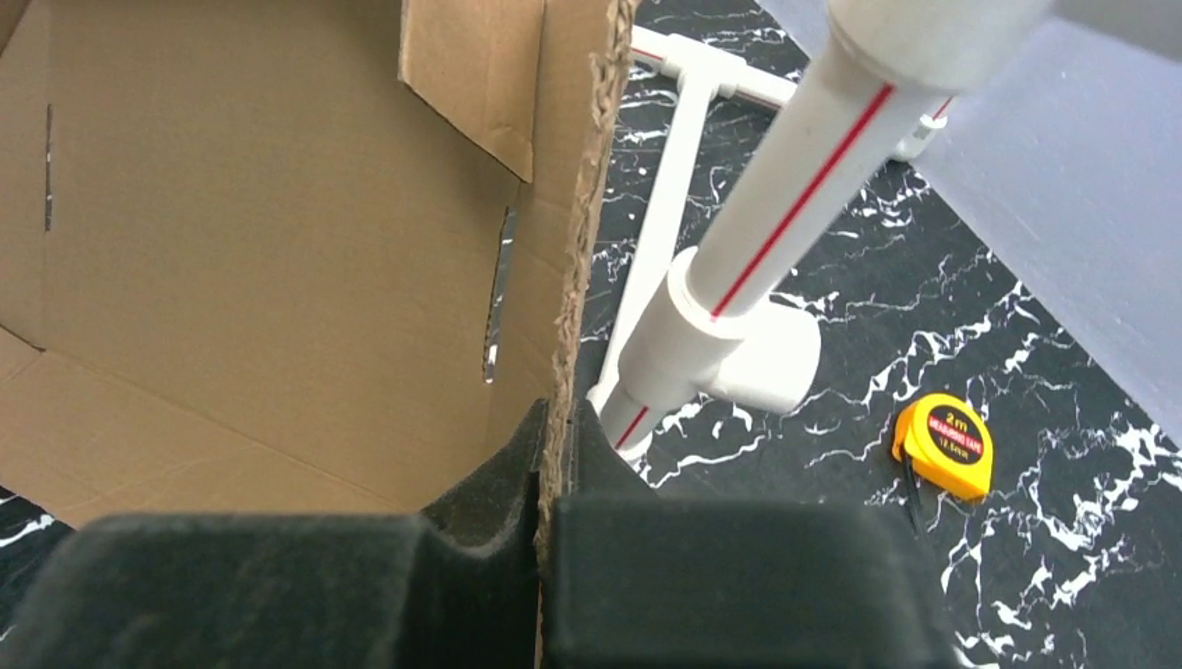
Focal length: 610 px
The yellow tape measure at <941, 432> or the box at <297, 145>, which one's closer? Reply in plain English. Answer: Weighing the box at <297, 145> against the yellow tape measure at <941, 432> for camera distance, the nearer is the box.
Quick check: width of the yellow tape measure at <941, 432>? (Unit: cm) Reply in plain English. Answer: The width across the yellow tape measure at <941, 432> works out to 6.1 cm.
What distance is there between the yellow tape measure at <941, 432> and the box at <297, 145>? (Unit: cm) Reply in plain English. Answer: Taking depth into account, the yellow tape measure at <941, 432> and the box at <297, 145> are 38.0 cm apart.
